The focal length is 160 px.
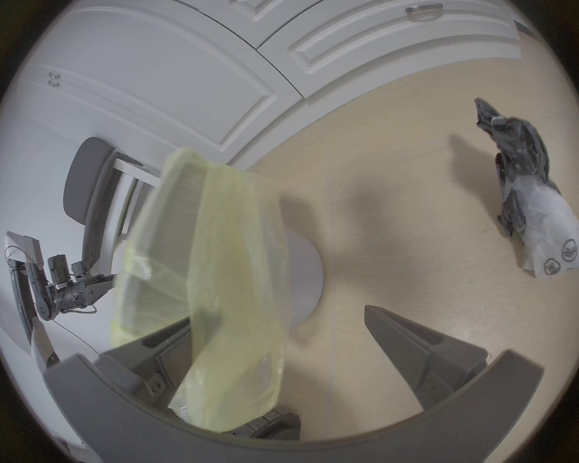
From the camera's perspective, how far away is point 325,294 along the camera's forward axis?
23.6 centimetres

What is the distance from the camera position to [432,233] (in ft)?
0.518

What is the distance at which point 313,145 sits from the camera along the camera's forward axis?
0.389 meters

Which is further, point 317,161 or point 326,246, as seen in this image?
point 317,161

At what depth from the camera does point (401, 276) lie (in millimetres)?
170

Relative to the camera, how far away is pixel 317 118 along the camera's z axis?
1.352 feet

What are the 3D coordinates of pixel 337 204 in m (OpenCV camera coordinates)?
(0.088, -0.050, 0.278)

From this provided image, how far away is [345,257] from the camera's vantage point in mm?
236

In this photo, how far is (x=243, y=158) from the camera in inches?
22.71

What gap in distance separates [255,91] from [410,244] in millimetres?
495

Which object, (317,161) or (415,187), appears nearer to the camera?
(415,187)

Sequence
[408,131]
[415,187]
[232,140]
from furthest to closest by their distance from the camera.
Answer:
[232,140]
[408,131]
[415,187]

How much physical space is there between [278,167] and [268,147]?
5.19 inches

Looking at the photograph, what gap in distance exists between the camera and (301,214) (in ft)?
1.097

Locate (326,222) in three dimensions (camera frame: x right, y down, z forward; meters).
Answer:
(0.067, -0.018, 0.283)

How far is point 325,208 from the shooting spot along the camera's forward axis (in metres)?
0.295

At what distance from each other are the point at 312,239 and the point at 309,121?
0.383m

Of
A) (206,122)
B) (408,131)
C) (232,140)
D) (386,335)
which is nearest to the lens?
(386,335)

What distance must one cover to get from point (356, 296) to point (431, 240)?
0.417ft

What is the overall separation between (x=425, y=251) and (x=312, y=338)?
20.8 centimetres

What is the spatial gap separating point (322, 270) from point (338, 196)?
0.457 feet

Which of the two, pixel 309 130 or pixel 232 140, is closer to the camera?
pixel 309 130

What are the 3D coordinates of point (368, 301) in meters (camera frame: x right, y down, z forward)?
(0.108, 0.094, 0.189)
